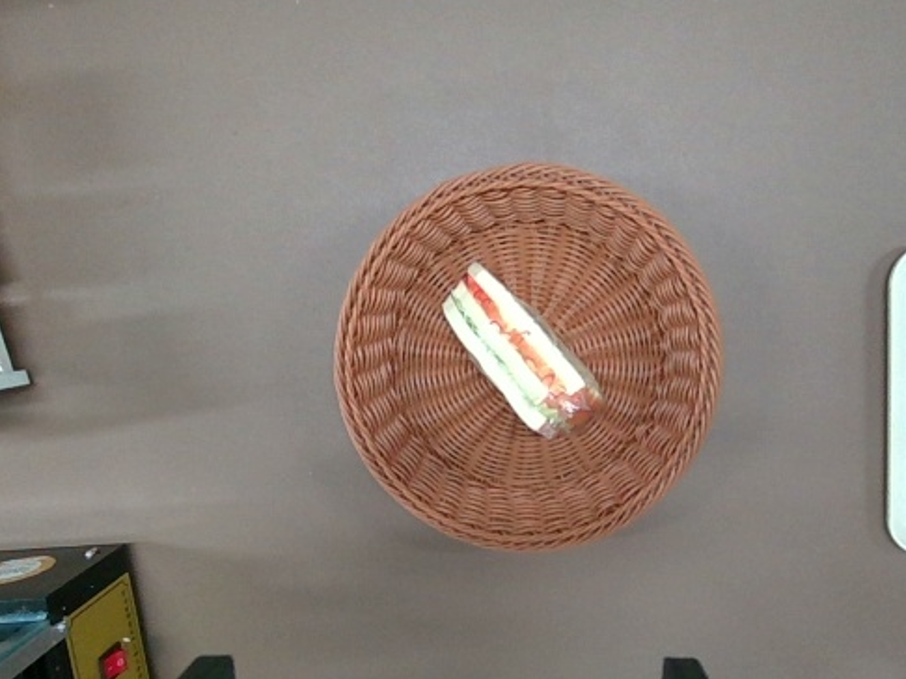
Find a sandwich and give the pixel.
=> (x=521, y=349)
Check whether the round reddish-brown wicker basket at (x=411, y=428) lies right of the TCP.
=> No.
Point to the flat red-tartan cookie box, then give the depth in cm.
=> I can't find the flat red-tartan cookie box in this picture.
